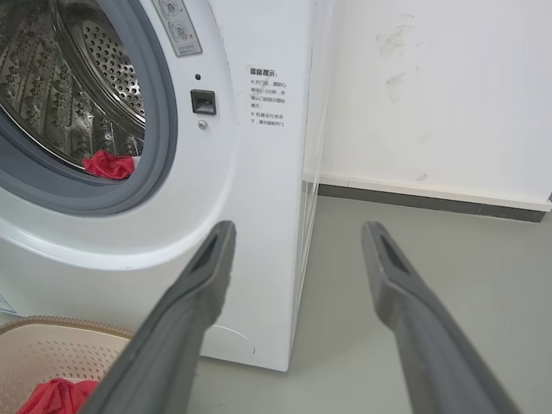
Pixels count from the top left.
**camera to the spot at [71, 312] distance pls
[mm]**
Around 575 millimeters

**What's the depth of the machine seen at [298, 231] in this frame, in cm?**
Around 36.5 centimeters

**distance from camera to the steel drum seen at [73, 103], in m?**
Around 0.704 meters

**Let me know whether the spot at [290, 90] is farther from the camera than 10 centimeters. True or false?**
True

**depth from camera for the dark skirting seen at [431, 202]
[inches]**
Around 37.4 inches

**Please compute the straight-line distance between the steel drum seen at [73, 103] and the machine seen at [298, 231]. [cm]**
Around 62.5 centimeters

